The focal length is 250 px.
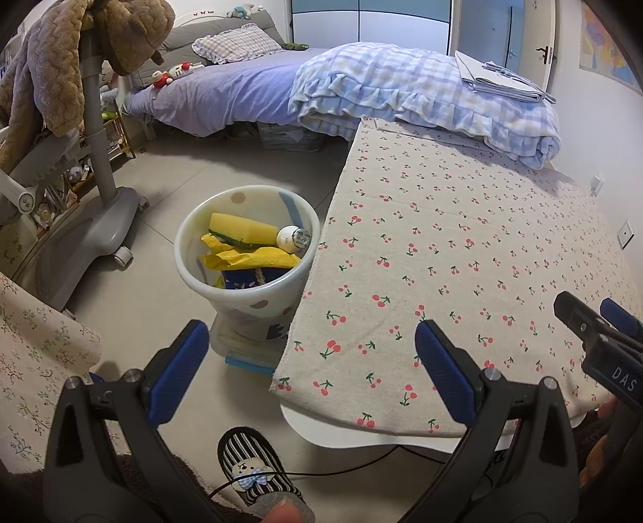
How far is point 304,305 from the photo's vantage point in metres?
0.222

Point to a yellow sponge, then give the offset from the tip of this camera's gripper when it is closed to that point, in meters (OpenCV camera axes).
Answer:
[241, 229], offset (-0.088, -0.064, 0.170)

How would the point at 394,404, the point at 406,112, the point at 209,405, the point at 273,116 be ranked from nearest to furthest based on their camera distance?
the point at 394,404 → the point at 209,405 → the point at 406,112 → the point at 273,116

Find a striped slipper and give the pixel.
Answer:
(253, 467)

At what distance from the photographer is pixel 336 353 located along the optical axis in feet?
0.630

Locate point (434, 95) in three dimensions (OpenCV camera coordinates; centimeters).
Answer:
(26.7, -34.4, 40.9)

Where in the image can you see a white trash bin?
(189, 258)

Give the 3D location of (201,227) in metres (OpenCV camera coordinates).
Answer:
(-0.158, -0.037, 0.330)

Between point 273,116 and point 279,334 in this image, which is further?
point 273,116

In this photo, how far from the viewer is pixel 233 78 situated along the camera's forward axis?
0.724 m

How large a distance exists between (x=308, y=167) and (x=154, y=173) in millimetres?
792

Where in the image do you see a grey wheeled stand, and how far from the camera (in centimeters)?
(101, 217), 63.3 centimeters

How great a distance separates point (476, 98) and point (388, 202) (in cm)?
37.7

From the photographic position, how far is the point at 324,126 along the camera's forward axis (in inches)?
25.57

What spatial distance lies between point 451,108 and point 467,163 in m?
0.127

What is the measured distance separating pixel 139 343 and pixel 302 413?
1.830ft

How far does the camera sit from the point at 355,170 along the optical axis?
36.4 centimetres

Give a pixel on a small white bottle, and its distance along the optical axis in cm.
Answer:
(292, 238), 32.0 cm

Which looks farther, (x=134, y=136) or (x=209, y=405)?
(x=134, y=136)

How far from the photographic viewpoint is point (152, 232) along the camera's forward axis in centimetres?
74.4

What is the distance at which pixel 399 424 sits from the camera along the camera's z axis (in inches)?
5.76

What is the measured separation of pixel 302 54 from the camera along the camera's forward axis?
1258 mm

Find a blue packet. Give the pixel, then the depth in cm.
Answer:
(245, 279), 28.9 cm
